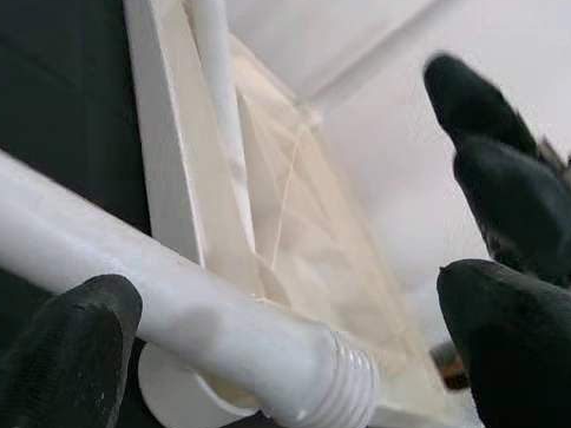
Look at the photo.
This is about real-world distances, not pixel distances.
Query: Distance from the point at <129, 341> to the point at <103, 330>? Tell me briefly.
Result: Close to 0.02 m.
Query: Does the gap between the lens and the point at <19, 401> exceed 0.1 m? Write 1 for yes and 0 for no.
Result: 0
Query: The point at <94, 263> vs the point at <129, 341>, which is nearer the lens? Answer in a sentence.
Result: The point at <129, 341> is the nearer one.
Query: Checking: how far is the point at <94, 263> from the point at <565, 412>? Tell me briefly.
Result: Approximately 0.11 m.
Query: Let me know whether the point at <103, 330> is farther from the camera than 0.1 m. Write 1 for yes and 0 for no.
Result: 0
